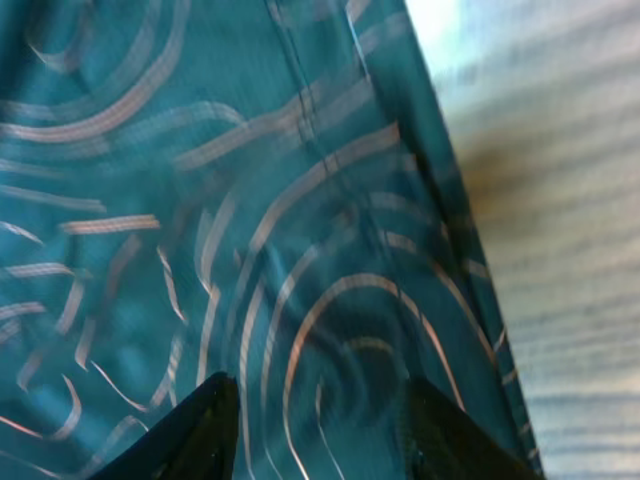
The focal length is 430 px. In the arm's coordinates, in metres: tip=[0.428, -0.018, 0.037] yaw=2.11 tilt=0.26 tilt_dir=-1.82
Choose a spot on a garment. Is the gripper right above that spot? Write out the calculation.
Garment: at (182, 207)
Spot straight below the gripper: (342, 316)
Gap right in the image ~ -0.054 m
Gap up in the image ~ 0.033 m
Image right, in the arm's axes = (cos(yaw), sin(yaw)) = (cos(2.11), sin(2.11)) = (-0.513, 0.858)
Image up, in the arm's axes = (-sin(yaw), cos(yaw)) = (-0.858, -0.513)
Move = gap right * image right + gap up * image up = -0.054 * (-0.513, 0.858) + 0.033 * (-0.858, -0.513) = (-0.001, -0.063) m
New position = tip + move = (0.428, -0.018) + (-0.001, -0.063) = (0.427, -0.081) m
Distance to move = sqrt((-0.001)**2 + (-0.063)**2) = 0.063 m
Lined up (within 0.02 m)? 0.063 >= 0.02, so no
